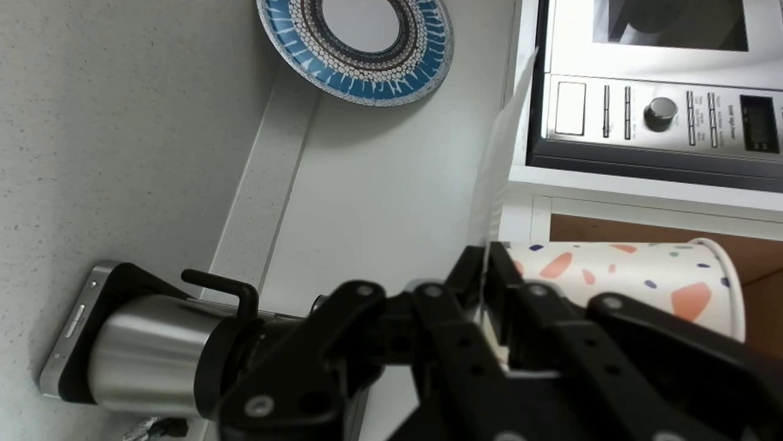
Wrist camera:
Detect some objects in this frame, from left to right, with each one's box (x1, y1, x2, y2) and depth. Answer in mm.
- stainless steel kettle: [87, 270, 258, 417]; 532 mm
- blue patterned plate: [257, 0, 453, 107]; 947 mm
- silver microwave: [527, 0, 783, 192]; 477 mm

